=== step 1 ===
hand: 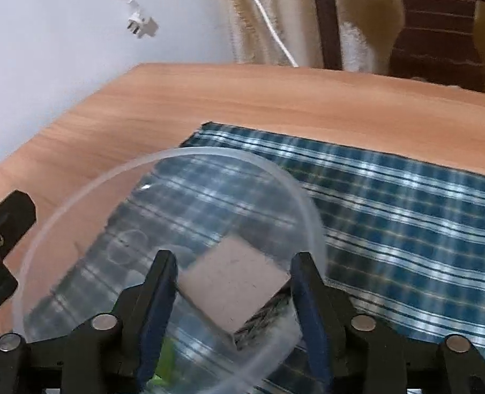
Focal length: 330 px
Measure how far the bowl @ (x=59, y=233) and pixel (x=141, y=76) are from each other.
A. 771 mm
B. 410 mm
B.
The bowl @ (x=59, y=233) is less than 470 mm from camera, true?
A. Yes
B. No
A.
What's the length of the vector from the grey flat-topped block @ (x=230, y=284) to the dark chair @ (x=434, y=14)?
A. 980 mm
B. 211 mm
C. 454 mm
C.
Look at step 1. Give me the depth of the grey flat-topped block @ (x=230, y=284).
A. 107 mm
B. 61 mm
A.
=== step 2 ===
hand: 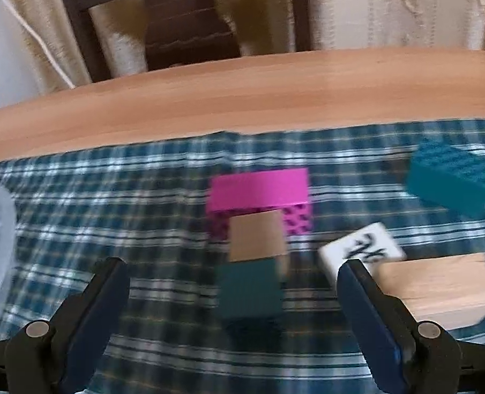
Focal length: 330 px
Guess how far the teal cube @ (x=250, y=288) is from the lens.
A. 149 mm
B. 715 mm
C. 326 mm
A.
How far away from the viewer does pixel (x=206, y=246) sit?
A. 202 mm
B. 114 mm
A.
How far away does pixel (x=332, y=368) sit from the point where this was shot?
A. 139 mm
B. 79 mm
A.
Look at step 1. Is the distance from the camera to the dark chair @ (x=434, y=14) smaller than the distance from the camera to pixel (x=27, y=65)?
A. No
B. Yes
B.
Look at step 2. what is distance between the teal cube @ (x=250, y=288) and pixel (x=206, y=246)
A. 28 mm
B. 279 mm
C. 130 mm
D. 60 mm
D.
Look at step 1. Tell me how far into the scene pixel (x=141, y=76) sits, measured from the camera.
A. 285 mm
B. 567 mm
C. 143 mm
B.
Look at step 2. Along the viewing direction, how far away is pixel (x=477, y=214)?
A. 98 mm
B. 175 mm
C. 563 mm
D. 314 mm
B.
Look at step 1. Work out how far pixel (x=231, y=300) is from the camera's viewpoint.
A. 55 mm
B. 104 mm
B.
